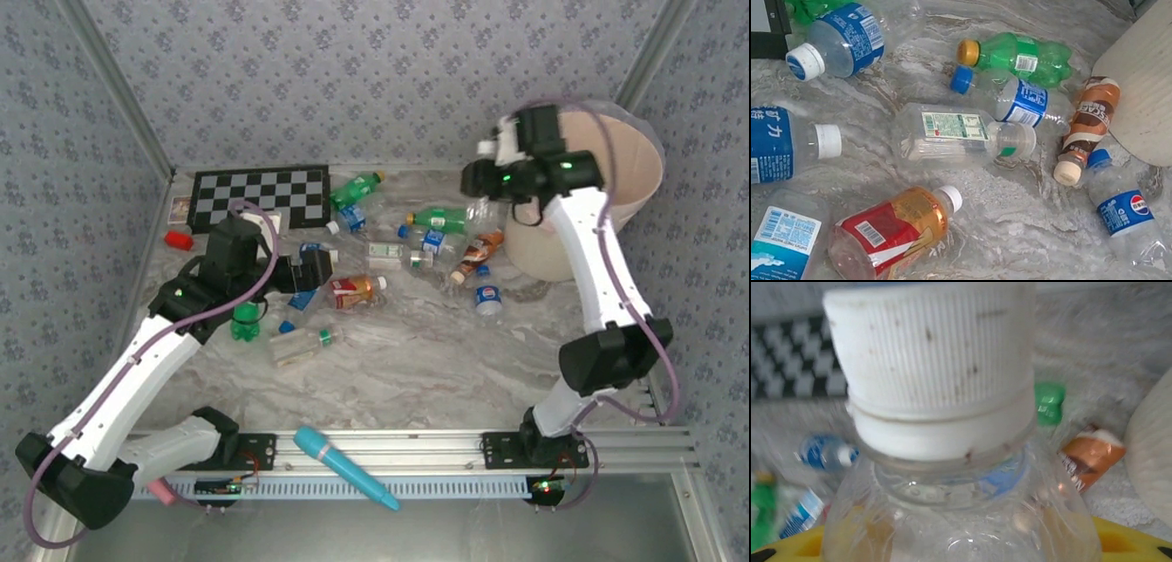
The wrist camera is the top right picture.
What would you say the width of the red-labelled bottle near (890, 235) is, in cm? About 5.7 centimeters.
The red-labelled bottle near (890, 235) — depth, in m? About 0.297 meters.
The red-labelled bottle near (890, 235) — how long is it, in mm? About 131 millimeters.
